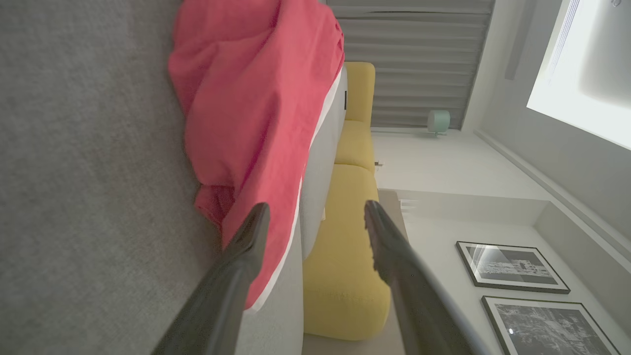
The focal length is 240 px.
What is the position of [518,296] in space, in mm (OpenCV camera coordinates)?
(1313, 696, 1503)

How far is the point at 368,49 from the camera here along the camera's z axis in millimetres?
3312

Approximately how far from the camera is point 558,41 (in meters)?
2.22

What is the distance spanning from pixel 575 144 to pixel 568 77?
71.3 centimetres

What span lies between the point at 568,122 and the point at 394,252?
10.085ft

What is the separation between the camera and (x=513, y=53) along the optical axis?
2.92 meters

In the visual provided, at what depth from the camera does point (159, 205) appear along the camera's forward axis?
0.12 meters

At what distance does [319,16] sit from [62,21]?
143 mm

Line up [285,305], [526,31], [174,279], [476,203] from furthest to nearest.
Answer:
1. [526,31]
2. [476,203]
3. [285,305]
4. [174,279]

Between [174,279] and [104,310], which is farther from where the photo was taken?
[174,279]

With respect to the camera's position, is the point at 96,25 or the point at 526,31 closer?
the point at 96,25

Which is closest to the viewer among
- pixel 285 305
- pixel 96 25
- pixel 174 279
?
pixel 96 25

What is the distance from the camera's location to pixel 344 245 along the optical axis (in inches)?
42.79

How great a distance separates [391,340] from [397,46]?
3.51 m

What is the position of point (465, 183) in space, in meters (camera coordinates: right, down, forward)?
(1.404, -0.050, 2.243)

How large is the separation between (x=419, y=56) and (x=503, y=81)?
1144mm

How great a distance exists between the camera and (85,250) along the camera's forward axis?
0.09 meters

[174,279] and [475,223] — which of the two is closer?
[174,279]

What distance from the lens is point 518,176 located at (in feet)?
7.74

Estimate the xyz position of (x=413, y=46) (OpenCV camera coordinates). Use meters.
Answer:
(1.323, -1.932, 3.214)

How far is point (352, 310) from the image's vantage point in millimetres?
902

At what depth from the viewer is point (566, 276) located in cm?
163.3

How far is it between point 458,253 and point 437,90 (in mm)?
2607
